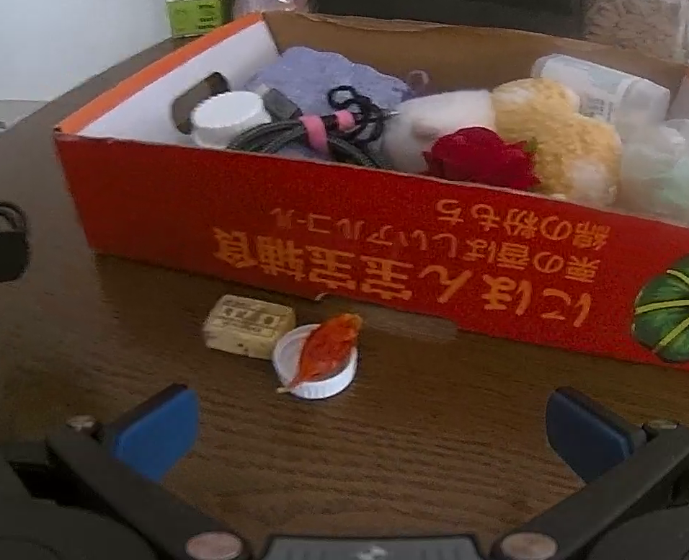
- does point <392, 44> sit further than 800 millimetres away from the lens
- No
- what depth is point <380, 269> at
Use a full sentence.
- The distance from the camera to point <380, 269> is 20.4 centimetres.
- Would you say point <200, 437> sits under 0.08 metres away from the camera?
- No
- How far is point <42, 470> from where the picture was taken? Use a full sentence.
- Point <42, 470> lies at roughly 7.7 centimetres from the camera.
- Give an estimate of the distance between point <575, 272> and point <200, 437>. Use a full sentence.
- Measured in 3D, the distance from point <575, 272> to point <200, 437> is 14.5 centimetres.
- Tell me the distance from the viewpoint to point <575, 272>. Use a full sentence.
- In this image, the depth of point <575, 272> is roughly 17.6 centimetres.
